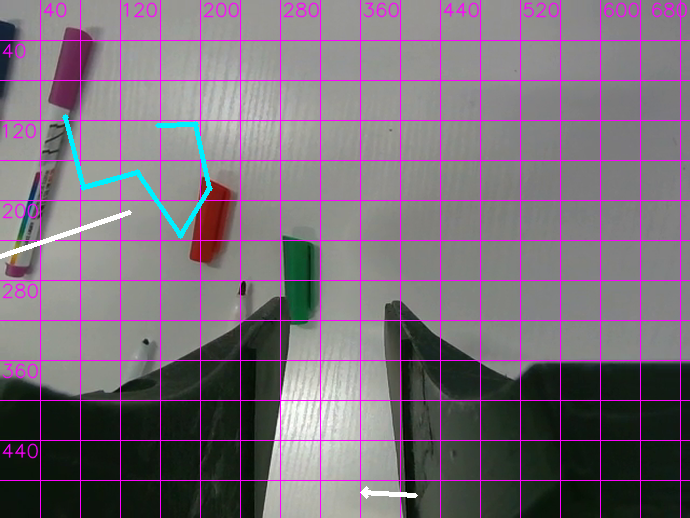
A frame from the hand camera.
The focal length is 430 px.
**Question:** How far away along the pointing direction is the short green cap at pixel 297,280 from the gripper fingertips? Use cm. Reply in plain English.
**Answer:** Counting only the direction the gripper points, the short green cap at pixel 297,280 is ahead of the jaw tips by 3.6 cm.

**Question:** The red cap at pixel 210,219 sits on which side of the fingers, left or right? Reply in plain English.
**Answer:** The red cap at pixel 210,219 lies to the gripper's left.

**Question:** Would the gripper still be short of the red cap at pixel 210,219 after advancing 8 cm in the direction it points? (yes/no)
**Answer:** no

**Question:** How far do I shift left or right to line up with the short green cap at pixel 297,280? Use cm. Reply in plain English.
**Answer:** The left/right displacement of the short green cap at pixel 297,280 relative to the tool tip is 2.3 cm to the left.

